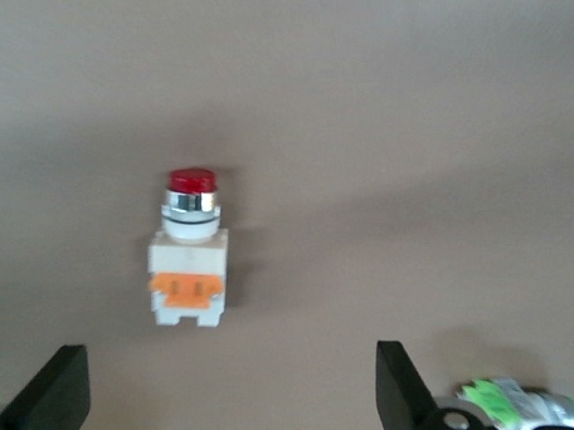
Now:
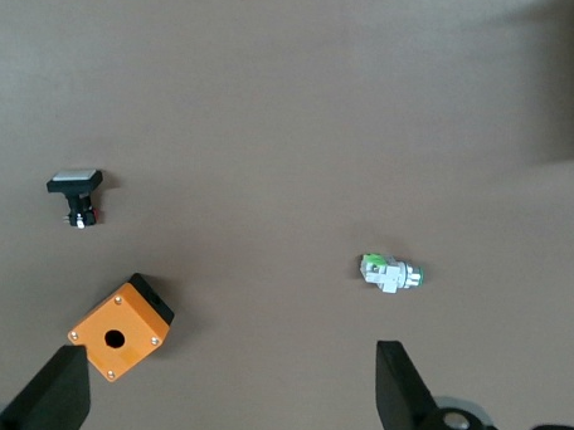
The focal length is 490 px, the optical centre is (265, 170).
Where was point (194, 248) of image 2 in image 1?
[144, 408]
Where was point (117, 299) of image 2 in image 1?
out of view
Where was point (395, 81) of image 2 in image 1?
[517, 56]
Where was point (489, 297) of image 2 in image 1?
out of view
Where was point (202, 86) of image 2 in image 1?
[114, 105]
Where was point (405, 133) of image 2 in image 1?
[537, 160]
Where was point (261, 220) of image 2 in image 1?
[265, 348]
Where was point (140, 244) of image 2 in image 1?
hidden
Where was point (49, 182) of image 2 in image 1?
out of view
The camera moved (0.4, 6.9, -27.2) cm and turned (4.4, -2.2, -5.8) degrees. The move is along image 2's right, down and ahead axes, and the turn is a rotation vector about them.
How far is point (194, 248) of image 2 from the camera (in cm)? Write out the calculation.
Match in image 1: (144, 408)
Lens distortion: small
Without the rotation = (144, 408) rotated by (-4.4, 2.2, 5.8) degrees = (133, 441)
Shift in y = 441 - 248 = 193 px
Pixels from centre = 441 - 170 = 271 px
Depth = (focal length * move down - pixels from centre * move ahead) / shift = (490 * 6.9 - 271 * (-27.2)) / 193 = (3381 - (-7371.2)) / 193 = 10752.2 / 193 = 55.7 cm
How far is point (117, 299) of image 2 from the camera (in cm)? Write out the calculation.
Match in image 1: out of view, so can't triangulate
Estimated depth: about 50.8 cm
